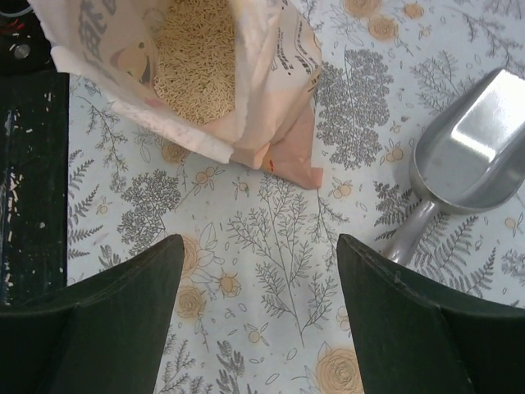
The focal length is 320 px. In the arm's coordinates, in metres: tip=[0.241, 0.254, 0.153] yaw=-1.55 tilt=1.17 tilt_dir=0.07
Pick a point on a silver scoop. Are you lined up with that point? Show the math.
Silver scoop: at (467, 162)
Spot straight below the gripper: (278, 268)
Gap right in the image ≈ 0.170 m
Gap up in the image ≈ 0.092 m
Image right, in the arm's axes = (cos(yaw), sin(yaw)) = (cos(-1.55), sin(-1.55)) = (0.021, -1.000)
Image up, in the arm's axes = (-sin(yaw), cos(yaw)) = (1.000, 0.021)
Move = gap right × image right + gap up × image up = 0.170 × (0.021, -1.000) + 0.092 × (1.000, 0.021) = (0.096, -0.168) m
Target = tip + move = (0.241, 0.254) + (0.096, -0.168) = (0.337, 0.086) m
Length of the move = √(0.096² + (-0.168)²) = 0.193 m
Lined up (within 0.02 m)? 0.193 ≥ 0.02, so no
